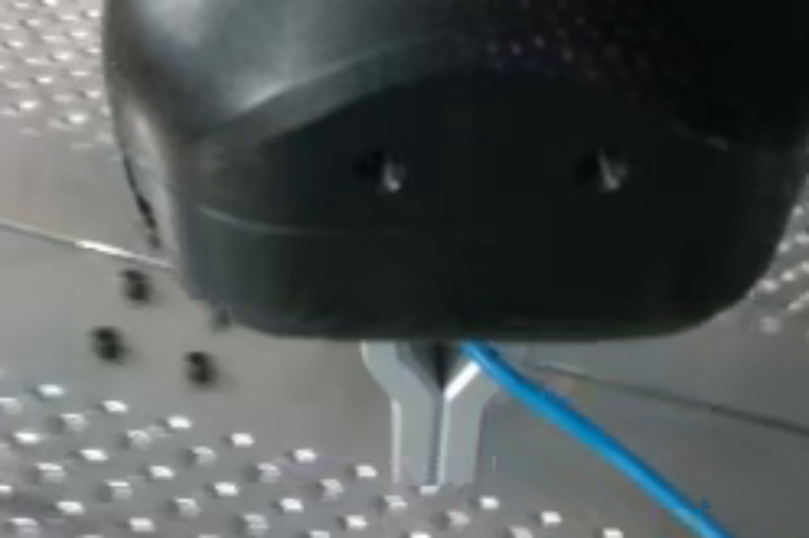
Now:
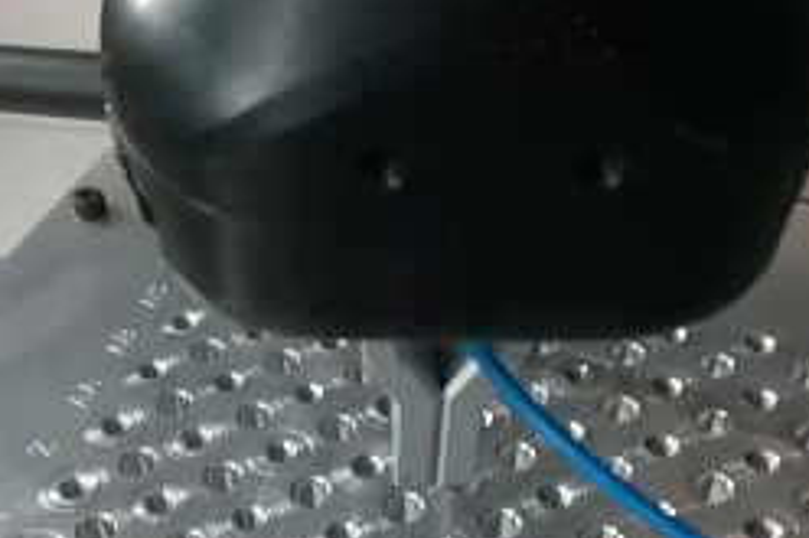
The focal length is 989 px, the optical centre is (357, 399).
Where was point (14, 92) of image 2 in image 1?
out of view
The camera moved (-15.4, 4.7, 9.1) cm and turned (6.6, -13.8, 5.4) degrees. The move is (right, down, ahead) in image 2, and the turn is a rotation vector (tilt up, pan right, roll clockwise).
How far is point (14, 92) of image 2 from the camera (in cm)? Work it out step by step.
Same point in image 1: out of view, so can't triangulate
Depth by eye ≈ 45.1 cm
